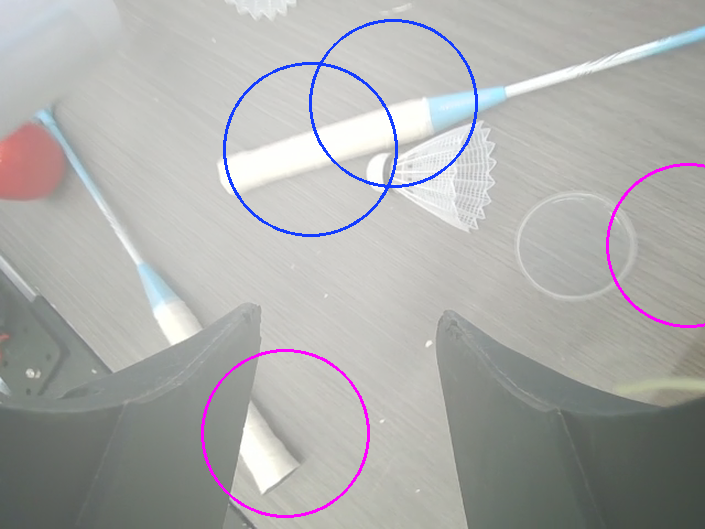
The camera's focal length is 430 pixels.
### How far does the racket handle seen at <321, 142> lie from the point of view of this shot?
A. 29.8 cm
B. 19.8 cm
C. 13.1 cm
A

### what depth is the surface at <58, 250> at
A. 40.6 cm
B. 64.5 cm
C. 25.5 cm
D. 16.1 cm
A

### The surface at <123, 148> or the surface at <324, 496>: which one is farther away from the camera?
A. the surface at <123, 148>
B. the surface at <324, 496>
A

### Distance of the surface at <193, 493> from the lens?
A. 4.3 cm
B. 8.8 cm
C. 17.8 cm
B

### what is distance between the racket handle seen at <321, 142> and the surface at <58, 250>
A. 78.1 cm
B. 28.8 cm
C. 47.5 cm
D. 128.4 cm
B

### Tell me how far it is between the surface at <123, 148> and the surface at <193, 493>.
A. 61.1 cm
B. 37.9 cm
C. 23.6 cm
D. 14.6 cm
B

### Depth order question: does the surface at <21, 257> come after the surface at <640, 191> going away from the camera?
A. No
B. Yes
B

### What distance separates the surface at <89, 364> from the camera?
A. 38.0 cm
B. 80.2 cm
A

